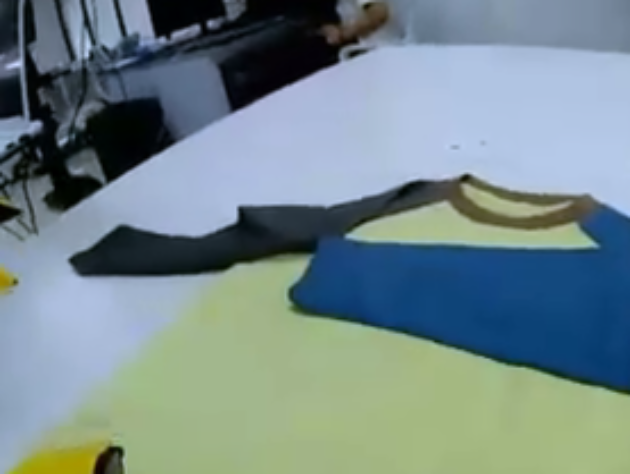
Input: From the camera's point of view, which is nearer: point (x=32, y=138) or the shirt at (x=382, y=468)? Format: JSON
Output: {"result": "shirt at (x=382, y=468)"}
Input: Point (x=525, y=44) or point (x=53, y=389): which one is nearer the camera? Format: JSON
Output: {"result": "point (x=53, y=389)"}
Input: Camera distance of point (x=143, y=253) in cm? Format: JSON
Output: {"result_cm": 46.1}
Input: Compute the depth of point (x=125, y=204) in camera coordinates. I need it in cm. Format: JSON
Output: {"result_cm": 61.5}
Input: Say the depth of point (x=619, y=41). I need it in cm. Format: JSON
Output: {"result_cm": 198.5}
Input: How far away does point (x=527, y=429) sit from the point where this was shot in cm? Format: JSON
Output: {"result_cm": 21.4}
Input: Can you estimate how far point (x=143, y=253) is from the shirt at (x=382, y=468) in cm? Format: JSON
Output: {"result_cm": 33.2}
